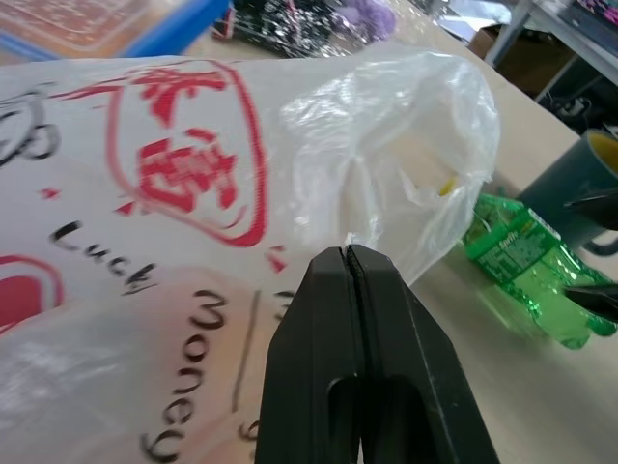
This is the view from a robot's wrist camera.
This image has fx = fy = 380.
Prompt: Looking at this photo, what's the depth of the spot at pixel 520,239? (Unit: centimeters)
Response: 26.8 cm

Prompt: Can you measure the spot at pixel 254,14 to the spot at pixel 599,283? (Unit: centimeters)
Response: 34.6 cm

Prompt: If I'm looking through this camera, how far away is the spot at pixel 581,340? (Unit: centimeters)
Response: 26.6 cm

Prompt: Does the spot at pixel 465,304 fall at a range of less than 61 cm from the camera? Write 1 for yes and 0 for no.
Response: 1

